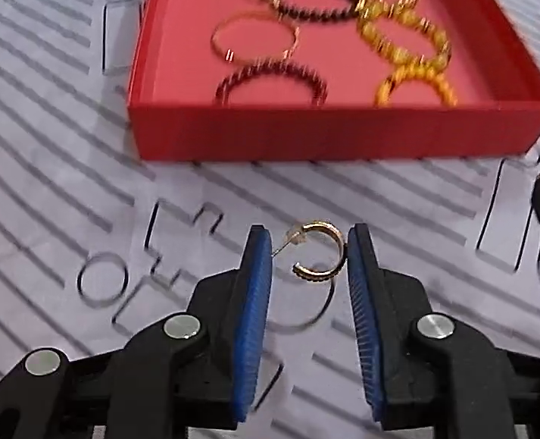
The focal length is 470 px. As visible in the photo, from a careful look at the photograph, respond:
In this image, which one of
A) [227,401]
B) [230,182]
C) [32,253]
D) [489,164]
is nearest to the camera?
[227,401]

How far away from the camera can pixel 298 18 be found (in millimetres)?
317

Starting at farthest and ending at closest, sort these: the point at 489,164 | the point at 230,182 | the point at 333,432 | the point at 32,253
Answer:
the point at 489,164
the point at 230,182
the point at 32,253
the point at 333,432

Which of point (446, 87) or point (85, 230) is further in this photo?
point (446, 87)

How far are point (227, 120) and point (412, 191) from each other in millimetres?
111

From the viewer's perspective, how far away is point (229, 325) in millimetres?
88

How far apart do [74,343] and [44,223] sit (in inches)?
2.57

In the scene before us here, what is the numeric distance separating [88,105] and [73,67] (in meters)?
0.04

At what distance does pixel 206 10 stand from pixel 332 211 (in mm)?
180

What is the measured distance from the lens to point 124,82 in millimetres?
273

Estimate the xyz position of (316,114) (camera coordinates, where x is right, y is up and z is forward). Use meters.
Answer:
(0.022, 0.050, 0.216)

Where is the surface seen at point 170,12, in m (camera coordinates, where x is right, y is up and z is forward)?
(-0.074, 0.146, 0.307)

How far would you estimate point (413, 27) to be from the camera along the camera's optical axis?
0.33m

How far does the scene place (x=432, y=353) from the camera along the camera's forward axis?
0.250ft

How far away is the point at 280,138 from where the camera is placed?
0.23 metres

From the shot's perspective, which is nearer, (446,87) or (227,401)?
(227,401)

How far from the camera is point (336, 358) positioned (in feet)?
0.68

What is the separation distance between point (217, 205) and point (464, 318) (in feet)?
0.46

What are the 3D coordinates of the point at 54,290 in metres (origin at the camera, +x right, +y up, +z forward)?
(-0.103, -0.038, 0.208)

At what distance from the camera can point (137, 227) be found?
229 mm

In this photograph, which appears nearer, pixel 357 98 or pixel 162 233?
pixel 162 233

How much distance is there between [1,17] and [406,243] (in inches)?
12.85

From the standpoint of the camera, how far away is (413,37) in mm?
321
